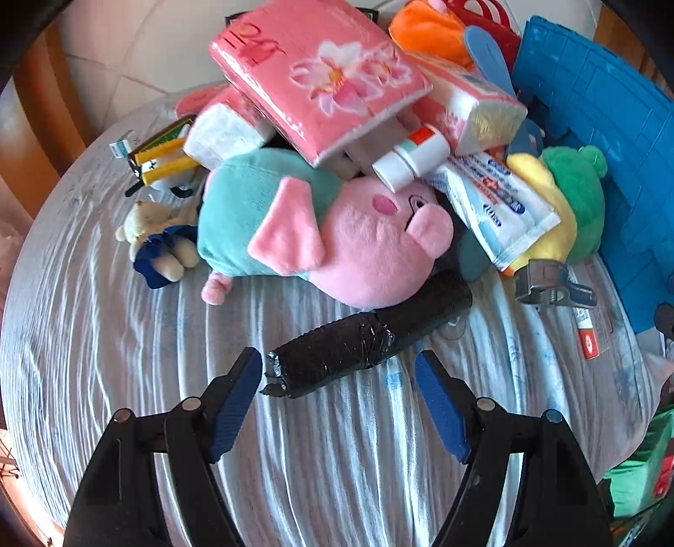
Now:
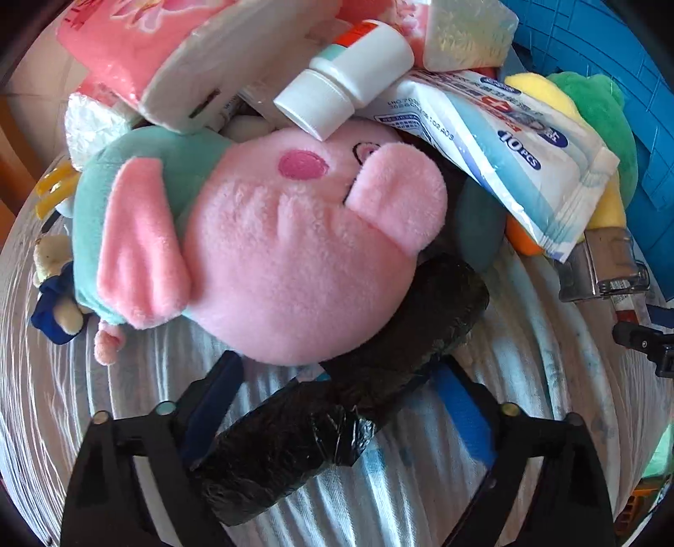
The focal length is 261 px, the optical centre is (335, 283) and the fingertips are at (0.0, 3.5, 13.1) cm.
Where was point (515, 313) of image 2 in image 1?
[490, 307]
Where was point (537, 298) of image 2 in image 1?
[507, 302]
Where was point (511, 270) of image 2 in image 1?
[491, 280]
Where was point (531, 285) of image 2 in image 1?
[504, 293]
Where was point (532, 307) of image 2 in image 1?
[502, 307]
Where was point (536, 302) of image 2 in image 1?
[506, 305]
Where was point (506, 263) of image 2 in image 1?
[491, 279]
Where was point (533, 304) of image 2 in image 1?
[504, 306]
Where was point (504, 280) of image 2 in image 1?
[486, 288]
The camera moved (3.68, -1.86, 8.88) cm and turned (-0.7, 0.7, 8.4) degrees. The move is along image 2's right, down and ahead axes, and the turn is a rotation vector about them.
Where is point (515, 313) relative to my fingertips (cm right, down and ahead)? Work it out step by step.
Match in image 1: (490, 307)
Lens distortion: too large to triangulate
Depth by eye ≈ 13.6 cm
Right of the camera ≈ 11.5 cm
Down from the camera ≈ 1.9 cm
From the fingertips = (right, down, depth) − fingertips = (11.5, 1.9, 13.6) − (0.0, 3.5, 13.1) = (11.5, -1.6, 0.5) cm
Between the fingers? no
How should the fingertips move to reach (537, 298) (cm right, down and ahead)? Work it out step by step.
Match in image 1: (507, 302)
Lens distortion: too large to triangulate
Depth by eye ≈ 13.9 cm
Right of the camera ≈ 13.9 cm
Down from the camera ≈ 1.0 cm
From the fingertips = (right, down, depth) − fingertips = (13.9, 1.0, 13.9) − (0.0, 3.5, 13.1) = (13.9, -2.5, 0.8) cm
Between the fingers? no
